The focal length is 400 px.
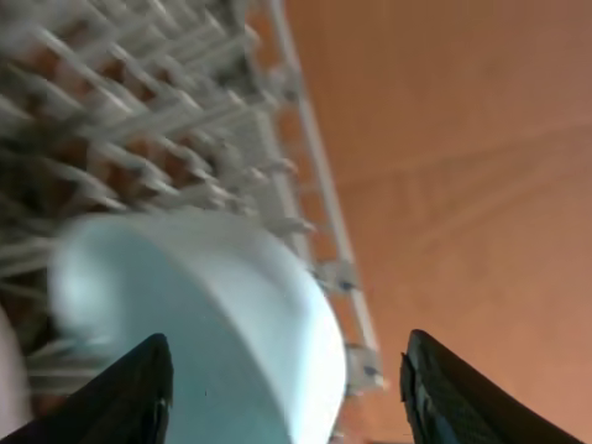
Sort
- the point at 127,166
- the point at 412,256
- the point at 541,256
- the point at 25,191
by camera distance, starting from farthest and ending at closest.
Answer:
the point at 412,256 > the point at 541,256 > the point at 127,166 > the point at 25,191

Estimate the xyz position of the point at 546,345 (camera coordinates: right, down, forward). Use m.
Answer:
(0.295, 0.146, 0.481)

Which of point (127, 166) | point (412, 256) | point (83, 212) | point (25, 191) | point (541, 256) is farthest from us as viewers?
point (412, 256)

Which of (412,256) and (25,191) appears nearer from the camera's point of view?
(25,191)

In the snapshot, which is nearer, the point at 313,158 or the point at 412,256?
the point at 313,158

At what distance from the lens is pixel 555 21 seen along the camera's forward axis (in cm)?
39.0

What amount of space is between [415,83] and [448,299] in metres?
0.265

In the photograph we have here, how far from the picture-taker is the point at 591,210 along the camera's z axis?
42.3 cm

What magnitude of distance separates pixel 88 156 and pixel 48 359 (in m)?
0.122

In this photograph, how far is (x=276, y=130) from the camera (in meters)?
0.377

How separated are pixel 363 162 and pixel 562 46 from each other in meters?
0.225

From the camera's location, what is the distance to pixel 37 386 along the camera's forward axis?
198mm

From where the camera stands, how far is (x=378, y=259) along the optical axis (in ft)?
1.730

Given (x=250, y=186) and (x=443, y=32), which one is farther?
(x=443, y=32)

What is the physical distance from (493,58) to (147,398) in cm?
45.8

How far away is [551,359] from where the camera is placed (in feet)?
1.589

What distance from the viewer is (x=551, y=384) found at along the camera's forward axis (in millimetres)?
494

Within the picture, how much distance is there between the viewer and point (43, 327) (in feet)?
0.671

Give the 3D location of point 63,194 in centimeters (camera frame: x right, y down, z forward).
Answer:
(-13.6, -1.6, 22.8)

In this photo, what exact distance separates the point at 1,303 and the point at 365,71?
1.355 feet

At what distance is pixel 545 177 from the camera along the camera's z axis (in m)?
0.429

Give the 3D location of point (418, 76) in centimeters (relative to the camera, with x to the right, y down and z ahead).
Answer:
(13.5, -16.1, 44.6)

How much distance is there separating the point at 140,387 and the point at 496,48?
0.461m
